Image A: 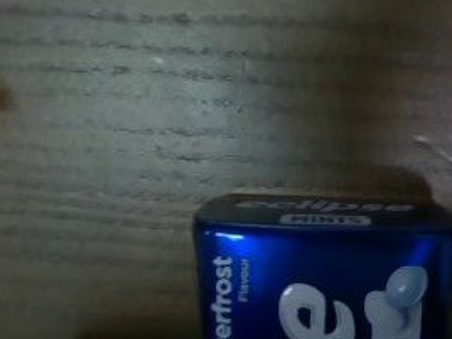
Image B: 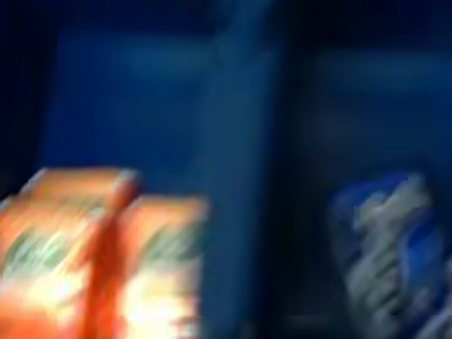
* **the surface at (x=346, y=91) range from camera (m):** 0.216
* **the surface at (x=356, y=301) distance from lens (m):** 0.192
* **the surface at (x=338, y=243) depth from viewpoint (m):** 0.201
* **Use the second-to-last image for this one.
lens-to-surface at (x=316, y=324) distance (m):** 0.076
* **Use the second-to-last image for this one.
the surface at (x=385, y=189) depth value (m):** 0.093
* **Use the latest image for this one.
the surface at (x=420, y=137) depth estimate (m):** 0.206
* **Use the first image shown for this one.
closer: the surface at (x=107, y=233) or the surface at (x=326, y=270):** surface at (x=326, y=270)
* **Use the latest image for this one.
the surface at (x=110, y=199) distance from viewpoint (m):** 0.206
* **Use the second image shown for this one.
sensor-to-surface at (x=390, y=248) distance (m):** 0.180
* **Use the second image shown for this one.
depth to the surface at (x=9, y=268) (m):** 0.193
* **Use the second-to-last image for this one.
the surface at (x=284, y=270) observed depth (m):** 0.077
